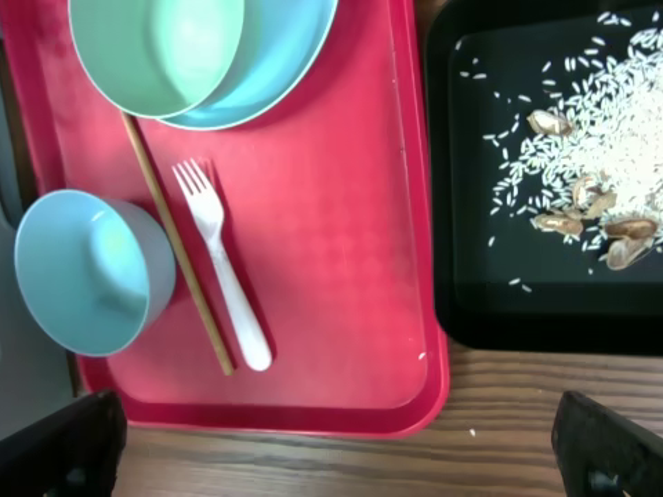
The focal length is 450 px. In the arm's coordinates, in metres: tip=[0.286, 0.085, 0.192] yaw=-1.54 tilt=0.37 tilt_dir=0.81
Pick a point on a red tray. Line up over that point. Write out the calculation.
Red tray: pixel (322, 166)
Spot straight below the gripper: (418, 256)
Error right in the picture ≈ -0.066 m
Error up in the picture ≈ 0.053 m
Picture right, in the arm's axes = (cos(yaw), sin(yaw)) = (cos(-1.54), sin(-1.54)) = (0.031, -1.000)
Picture up, in the arm's axes = (-sin(yaw), cos(yaw)) = (1.000, 0.031)
Move = error right · picture right + error up · picture up = -0.066 · (0.031, -1.000) + 0.053 · (1.000, 0.031) = (0.051, 0.068) m
New position = tip + move = (0.286, 0.085) + (0.051, 0.068) = (0.337, 0.153) m
Distance to move = √(0.051² + 0.068²) = 0.085 m
Lined up already (within 0.02 m)? 0.085 ≥ 0.02, so no
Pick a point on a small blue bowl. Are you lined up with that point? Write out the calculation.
Small blue bowl: pixel (95, 268)
Spot straight below the gripper: (418, 256)
Error right in the picture ≈ -0.259 m
Error up in the picture ≈ -0.029 m
Picture right, in the arm's axes = (cos(yaw), sin(yaw)) = (cos(-1.54), sin(-1.54)) = (0.031, -1.000)
Picture up, in the arm's axes = (-sin(yaw), cos(yaw)) = (1.000, 0.031)
Move = error right · picture right + error up · picture up = -0.259 · (0.031, -1.000) + (-0.029) · (1.000, 0.031) = (-0.037, 0.258) m
New position = tip + move = (0.286, 0.085) + (-0.037, 0.258) = (0.249, 0.343) m
Distance to move = √((-0.037)² + 0.258²) = 0.261 m
Lined up (within 0.02 m)? 0.261 ≥ 0.02, so no
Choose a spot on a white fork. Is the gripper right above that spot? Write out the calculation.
White fork: pixel (206, 206)
Spot straight below the gripper: (418, 256)
Error right in the picture ≈ -0.152 m
Error up in the picture ≈ 0.025 m
Picture right, in the arm's axes = (cos(yaw), sin(yaw)) = (cos(-1.54), sin(-1.54)) = (0.031, -1.000)
Picture up, in the arm's axes = (-sin(yaw), cos(yaw)) = (1.000, 0.031)
Move = error right · picture right + error up · picture up = -0.152 · (0.031, -1.000) + 0.025 · (1.000, 0.031) = (0.020, 0.153) m
New position = tip + move = (0.286, 0.085) + (0.020, 0.153) = (0.306, 0.238) m
Distance to move = √(0.020² + 0.153²) = 0.154 m
Lined up (within 0.02 m)? 0.154 ≥ 0.02, so no
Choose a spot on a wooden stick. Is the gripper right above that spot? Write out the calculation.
Wooden stick: pixel (144, 159)
Spot straight below the gripper: (418, 256)
Error right in the picture ≈ -0.202 m
Error up in the picture ≈ 0.058 m
Picture right, in the arm's axes = (cos(yaw), sin(yaw)) = (cos(-1.54), sin(-1.54)) = (0.031, -1.000)
Picture up, in the arm's axes = (-sin(yaw), cos(yaw)) = (1.000, 0.031)
Move = error right · picture right + error up · picture up = -0.202 · (0.031, -1.000) + 0.058 · (1.000, 0.031) = (0.052, 0.204) m
New position = tip + move = (0.286, 0.085) + (0.052, 0.204) = (0.338, 0.289) m
Distance to move = √(0.052² + 0.204²) = 0.211 m
Lined up (within 0.02 m)? 0.211 ≥ 0.02, so no
